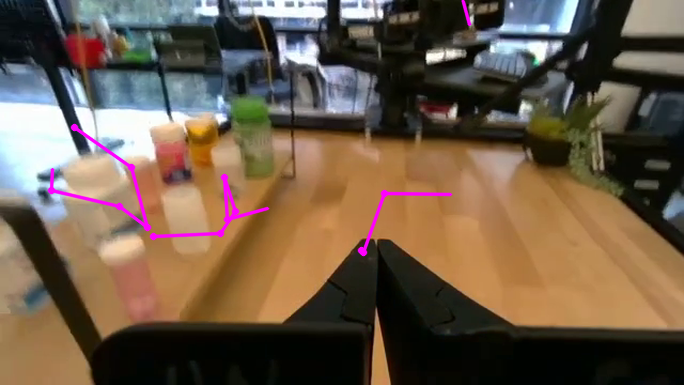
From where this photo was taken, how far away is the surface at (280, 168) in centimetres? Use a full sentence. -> In camera coordinates, the surface at (280, 168) has a depth of 50.3 centimetres.
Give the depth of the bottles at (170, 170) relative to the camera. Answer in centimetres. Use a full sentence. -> In this image, the depth of the bottles at (170, 170) is roughly 43.9 centimetres.
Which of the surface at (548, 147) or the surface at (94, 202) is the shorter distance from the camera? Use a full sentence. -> Out of the surface at (548, 147) and the surface at (94, 202), closest to the camera is the surface at (94, 202).
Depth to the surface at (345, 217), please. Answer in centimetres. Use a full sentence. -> The distance between the lens and the surface at (345, 217) is 46.4 centimetres.
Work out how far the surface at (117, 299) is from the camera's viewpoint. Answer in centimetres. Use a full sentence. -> By my estimate, the surface at (117, 299) is 26.7 centimetres from the camera.
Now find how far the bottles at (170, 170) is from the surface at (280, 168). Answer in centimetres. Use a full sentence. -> Going straight from the surface at (280, 168) to the bottles at (170, 170) covers 14.4 centimetres.
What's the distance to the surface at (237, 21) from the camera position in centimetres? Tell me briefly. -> The surface at (237, 21) sits 265.9 centimetres from the camera.
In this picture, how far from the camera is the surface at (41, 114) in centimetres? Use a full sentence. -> From the lens, the surface at (41, 114) is about 291.8 centimetres away.
